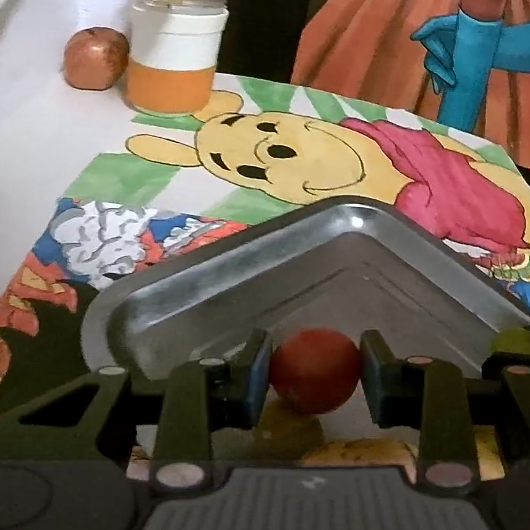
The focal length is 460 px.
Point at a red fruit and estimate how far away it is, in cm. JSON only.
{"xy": [314, 368], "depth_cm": 14.6}
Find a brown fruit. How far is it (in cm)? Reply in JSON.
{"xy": [96, 57], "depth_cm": 36.2}
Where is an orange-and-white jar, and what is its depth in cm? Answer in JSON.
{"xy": [176, 56], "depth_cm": 34.2}
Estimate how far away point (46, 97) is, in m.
0.35
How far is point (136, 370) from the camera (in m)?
0.17
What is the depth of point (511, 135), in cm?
70.7
